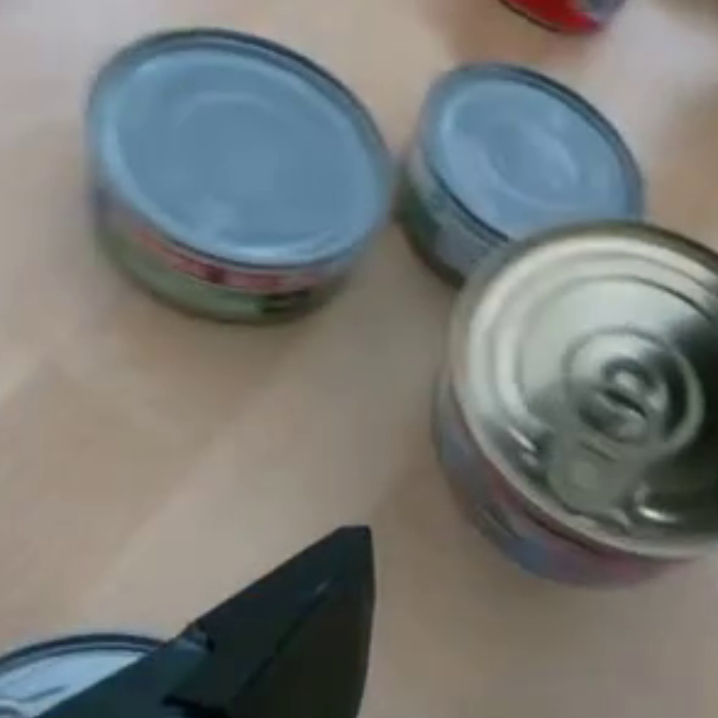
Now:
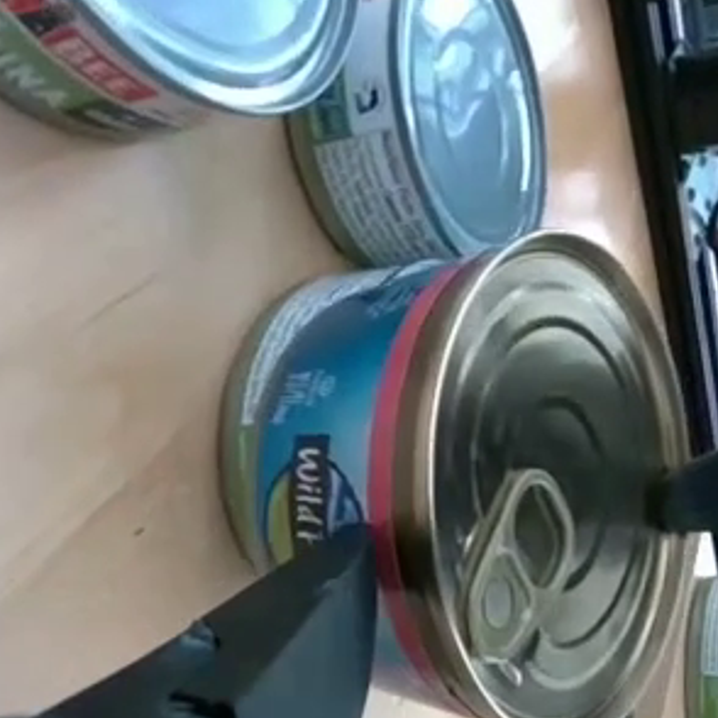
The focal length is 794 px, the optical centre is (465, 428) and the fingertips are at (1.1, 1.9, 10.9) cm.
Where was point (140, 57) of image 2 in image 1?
[266, 263]
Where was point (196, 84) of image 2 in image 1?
[310, 256]
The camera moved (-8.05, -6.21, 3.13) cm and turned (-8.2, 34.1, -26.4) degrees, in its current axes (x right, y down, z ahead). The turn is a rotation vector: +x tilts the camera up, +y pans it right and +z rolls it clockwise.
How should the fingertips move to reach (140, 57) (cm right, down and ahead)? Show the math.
Match in image 1: (266, 263)
Lens distortion: small
With the camera's turn undone = (266, 263) rotated by (8.2, -34.1, 26.4) degrees = (-231, -203)
Shift in x = -231 - 140 = -371 px
Pixels from centre = -231 - 465 = -696 px
Depth = (focal length · move right - pixels from centre · move ahead) / shift = (794 · (-8.05) - (-696) · 3.13) / (-371) = (-6391.7 - (-2178.48)) / (-371) = -4213.22 / (-371) = 11.4 cm
Right of the camera = (x - centre x) · depth / focal length = (140 - 465) · 11.4 / 794 = -4.7 cm
Down from the camera = (y - centre y) · depth / focal length = (57 - 428) · 11.4 / 794 = -5.3 cm
Offset = (right, down, depth) - fingertips = (-4.7, -5.3, 11.4) - (1.1, 1.9, 10.9) = (-5.8, -7.2, 0.5) cm
Is that point where the fingertips would close? no
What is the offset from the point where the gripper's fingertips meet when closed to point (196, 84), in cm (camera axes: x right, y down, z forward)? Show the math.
Match in image 1: (310, 256)
Lens distortion: small
With the camera's turn undone = (310, 256) rotated by (8.2, -34.1, 26.4) degrees = (-150, -160)
Shift in x = -150 - 196 = -346 px
Pixels from centre = -150 - 465 = -615 px
Depth = (focal length · move right - pixels from centre · move ahead) / shift = (794 · (-8.05) - (-615) · 3.13) / (-346) = (-6391.7 - (-1924.95)) / (-346) = -4466.75 / (-346) = 12.9 cm
Right of the camera = (x - centre x) · depth / focal length = (196 - 465) · 12.9 / 794 = -4.4 cm
Down from the camera = (y - centre y) · depth / focal length = (84 - 428) · 12.9 / 794 = -5.6 cm
Offset = (right, down, depth) - fingertips = (-4.4, -5.6, 12.9) - (1.1, 1.9, 10.9) = (-5.5, -7.5, 2.0) cm
Is that point where the fingertips would close? no
